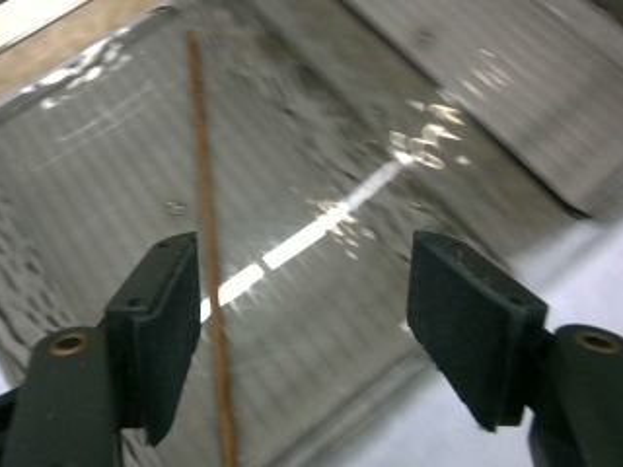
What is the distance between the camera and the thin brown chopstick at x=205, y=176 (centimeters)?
Depth: 23.2 cm.

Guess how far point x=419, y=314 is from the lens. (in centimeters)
Around 9.8 cm.

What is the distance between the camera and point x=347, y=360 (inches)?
Estimated at 8.1 in.

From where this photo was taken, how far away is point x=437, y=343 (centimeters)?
I'd estimate 9.2 cm.

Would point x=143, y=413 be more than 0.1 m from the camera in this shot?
no

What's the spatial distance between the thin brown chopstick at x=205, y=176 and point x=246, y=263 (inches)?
Just about 2.2 in.

